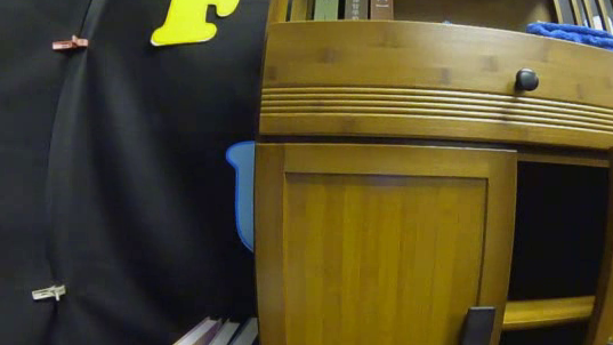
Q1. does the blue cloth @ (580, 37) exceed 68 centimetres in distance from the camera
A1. No.

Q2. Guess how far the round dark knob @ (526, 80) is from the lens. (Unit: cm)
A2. Around 32 centimetres.

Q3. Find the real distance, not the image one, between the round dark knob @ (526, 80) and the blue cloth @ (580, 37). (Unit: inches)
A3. Estimated: 9 inches.

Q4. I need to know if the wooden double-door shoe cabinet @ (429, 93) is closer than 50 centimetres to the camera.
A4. Yes.

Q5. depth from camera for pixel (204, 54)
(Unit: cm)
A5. It's 86 centimetres away.

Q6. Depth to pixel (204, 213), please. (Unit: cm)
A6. About 86 centimetres from the camera.

